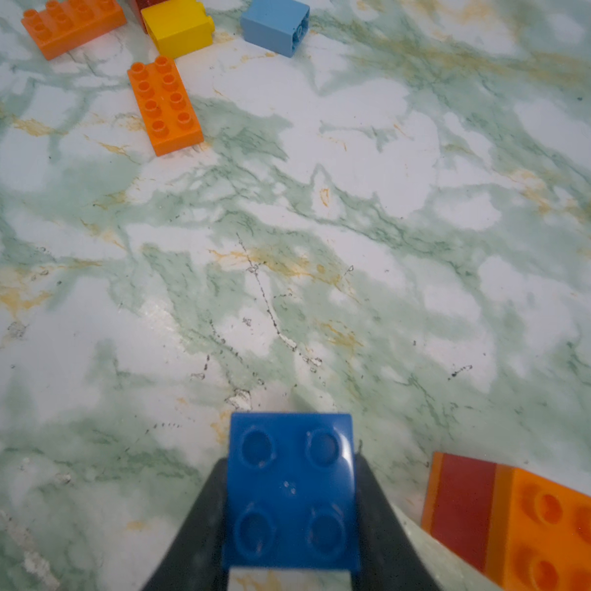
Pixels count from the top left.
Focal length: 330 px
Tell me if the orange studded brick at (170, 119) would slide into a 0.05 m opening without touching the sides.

Yes

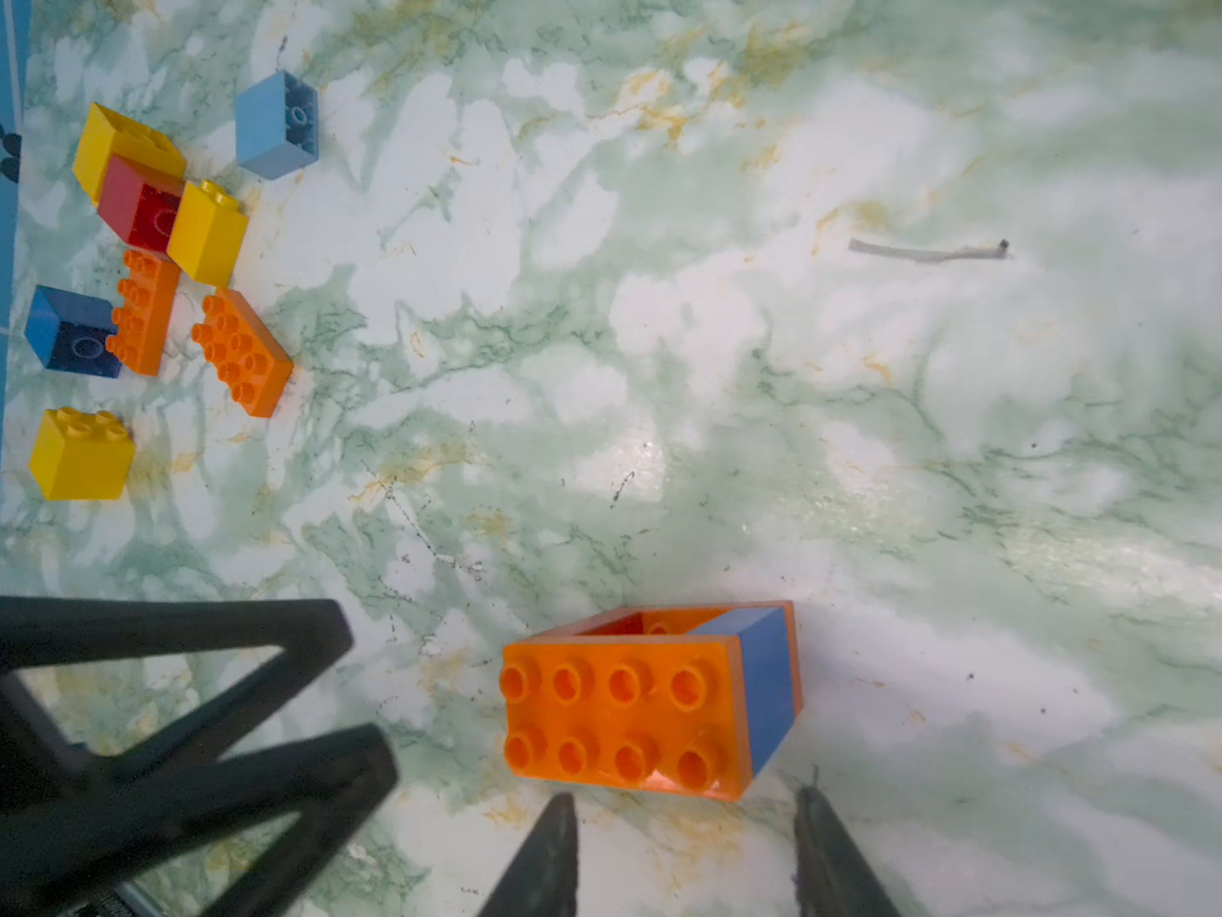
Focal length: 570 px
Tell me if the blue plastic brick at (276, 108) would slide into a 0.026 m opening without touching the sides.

No

